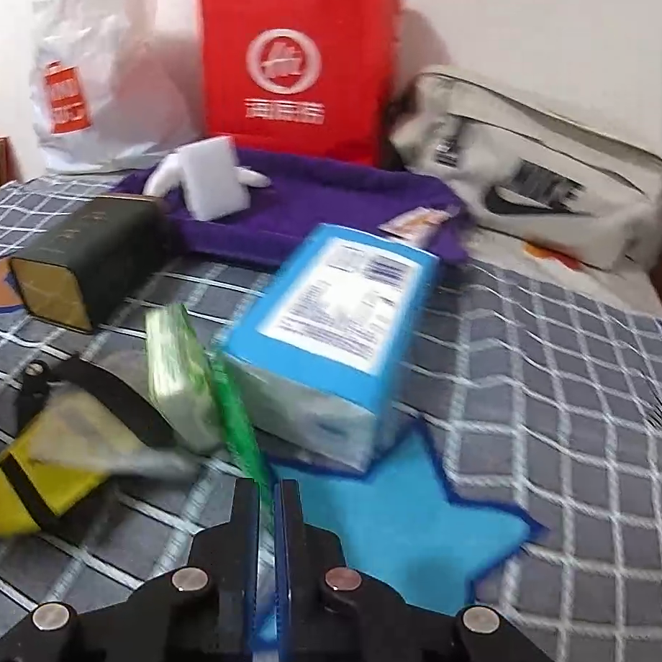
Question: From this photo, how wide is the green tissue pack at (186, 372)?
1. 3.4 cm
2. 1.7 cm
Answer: 1

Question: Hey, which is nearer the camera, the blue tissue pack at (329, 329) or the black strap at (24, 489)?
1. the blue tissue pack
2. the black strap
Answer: 2

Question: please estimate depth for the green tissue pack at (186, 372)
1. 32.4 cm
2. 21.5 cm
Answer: 2

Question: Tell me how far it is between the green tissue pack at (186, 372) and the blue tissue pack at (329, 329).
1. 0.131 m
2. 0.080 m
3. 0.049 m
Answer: 2

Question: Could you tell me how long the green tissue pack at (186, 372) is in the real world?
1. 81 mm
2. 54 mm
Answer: 1

